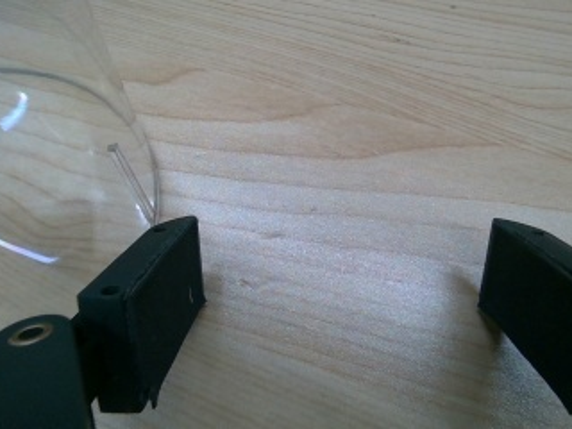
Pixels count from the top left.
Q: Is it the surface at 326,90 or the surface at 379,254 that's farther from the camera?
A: The surface at 326,90.
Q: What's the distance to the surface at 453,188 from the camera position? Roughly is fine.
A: 0.12m.
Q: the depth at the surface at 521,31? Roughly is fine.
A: 0.15m.
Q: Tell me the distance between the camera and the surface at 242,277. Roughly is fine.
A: 0.11m.
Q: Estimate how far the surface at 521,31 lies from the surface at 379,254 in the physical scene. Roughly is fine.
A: 0.12m.
